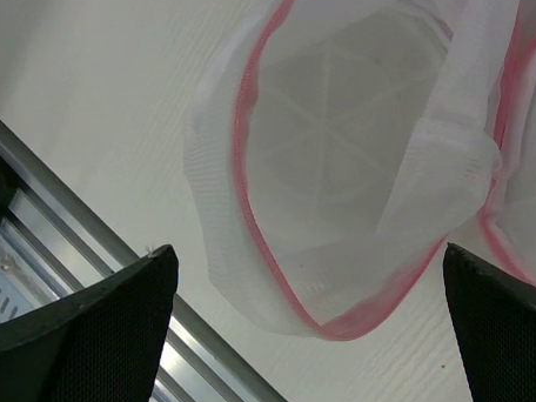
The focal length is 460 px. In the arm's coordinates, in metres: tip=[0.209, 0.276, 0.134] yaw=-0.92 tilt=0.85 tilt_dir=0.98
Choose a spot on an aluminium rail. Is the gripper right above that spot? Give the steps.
Aluminium rail: pixel (47, 248)
Spot straight below the gripper: (383, 210)
Offset right in the picture: about -0.266 m
Offset up in the picture: about -0.041 m
Picture right, in the arm's axes = (cos(yaw), sin(yaw)) = (cos(-0.92), sin(-0.92)) = (0.606, -0.796)
Picture up, in the arm's axes = (-sin(yaw), cos(yaw)) = (0.796, 0.606)
Move = offset right * picture right + offset up * picture up = -0.266 * (0.606, -0.796) + (-0.041) * (0.796, 0.606) = (-0.194, 0.187) m
Goal = tip + move = (0.209, 0.276) + (-0.194, 0.187) = (0.015, 0.463) m
Length of the move = sqrt((-0.194)^2 + 0.187^2) = 0.269 m
Lined up (within 0.02 m)? 0.269 >= 0.02, so no
